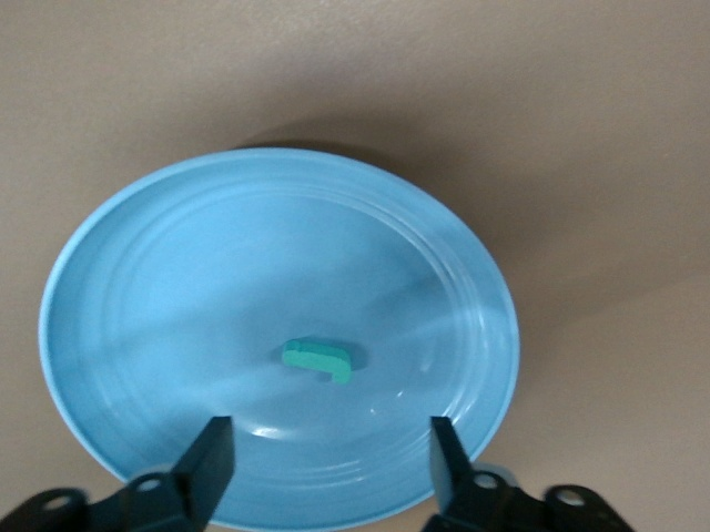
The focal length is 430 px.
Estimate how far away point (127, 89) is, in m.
0.153
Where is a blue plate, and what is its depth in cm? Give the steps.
Location: (230, 255)
Endpoints: (40, 339), (518, 339)
Apparent span = 518 - 40 = 478 px
Physical span ≈ 19.0 cm
Distance from the camera = focal length · physical span / apparent span = 430 · 19.0 / 478 = 17.1 cm
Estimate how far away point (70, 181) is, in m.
0.165
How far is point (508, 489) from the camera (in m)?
0.108
